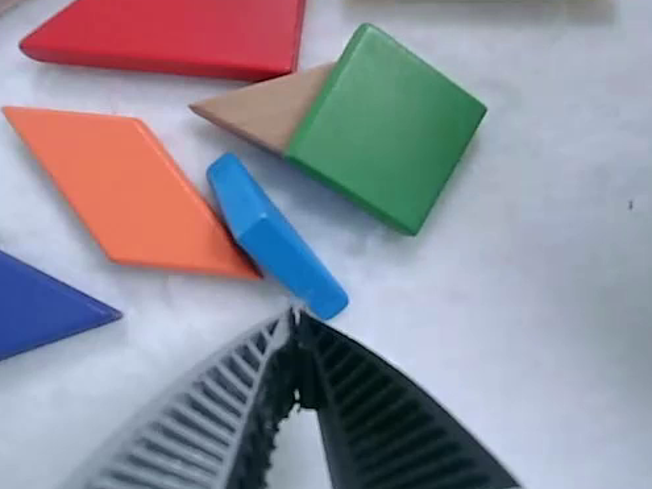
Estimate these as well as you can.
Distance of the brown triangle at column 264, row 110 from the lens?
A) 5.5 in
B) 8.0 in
A) 5.5 in
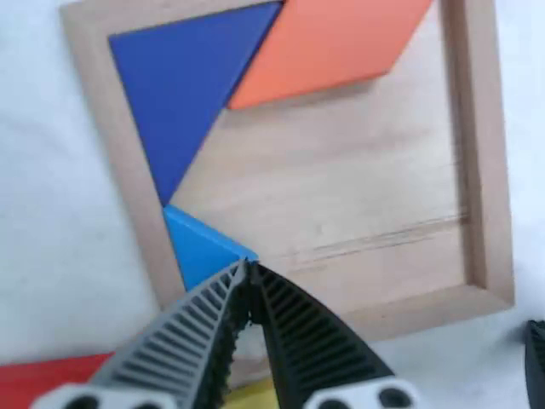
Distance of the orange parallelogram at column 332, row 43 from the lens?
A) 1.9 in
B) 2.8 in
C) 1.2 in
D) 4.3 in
D) 4.3 in
